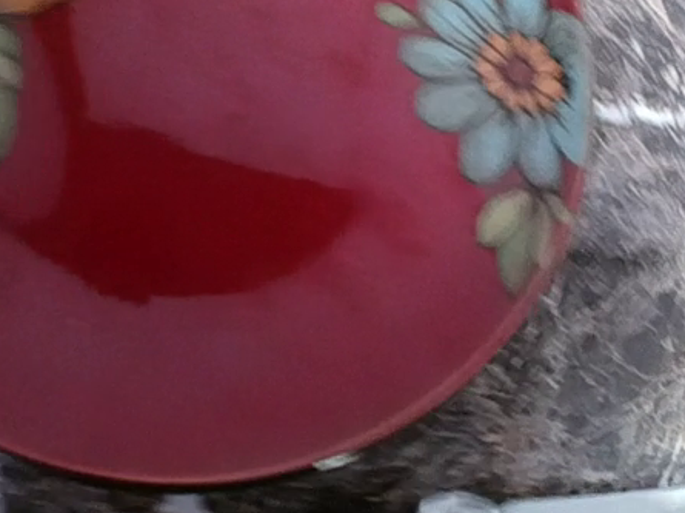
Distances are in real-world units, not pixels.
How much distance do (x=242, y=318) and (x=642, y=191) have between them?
12.0 cm

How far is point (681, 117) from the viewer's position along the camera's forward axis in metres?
0.148

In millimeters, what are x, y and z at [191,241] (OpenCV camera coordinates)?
(-24, -2, 81)

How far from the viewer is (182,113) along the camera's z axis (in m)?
0.081

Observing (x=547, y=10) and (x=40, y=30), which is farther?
(x=547, y=10)

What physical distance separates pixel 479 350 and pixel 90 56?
81mm

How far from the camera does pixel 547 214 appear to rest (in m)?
0.097

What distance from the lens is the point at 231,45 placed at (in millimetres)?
84

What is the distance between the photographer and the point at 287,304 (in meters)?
0.085

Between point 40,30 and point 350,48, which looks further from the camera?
point 350,48

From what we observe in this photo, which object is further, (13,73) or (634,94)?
(634,94)

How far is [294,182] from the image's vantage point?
3.46 inches

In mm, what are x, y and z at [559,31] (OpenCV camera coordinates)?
(48, -49, 102)

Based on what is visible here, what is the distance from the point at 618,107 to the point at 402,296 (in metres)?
0.095

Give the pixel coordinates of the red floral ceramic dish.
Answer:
[199,197]

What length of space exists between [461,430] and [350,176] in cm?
6.0

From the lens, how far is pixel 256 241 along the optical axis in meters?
0.085

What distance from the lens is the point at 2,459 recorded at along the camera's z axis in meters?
0.074
